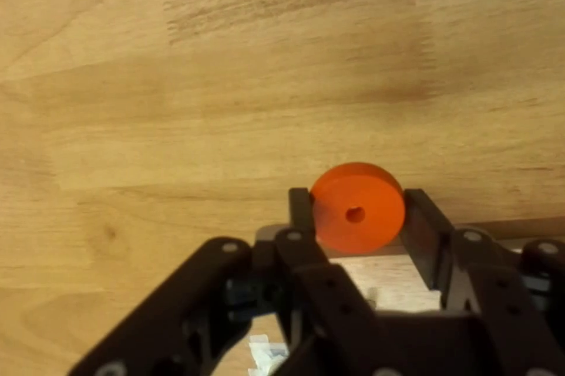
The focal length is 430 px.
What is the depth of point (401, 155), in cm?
20.9
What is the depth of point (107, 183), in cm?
28.0
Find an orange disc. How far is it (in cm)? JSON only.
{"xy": [358, 199], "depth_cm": 15.7}
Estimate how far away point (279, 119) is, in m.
0.23
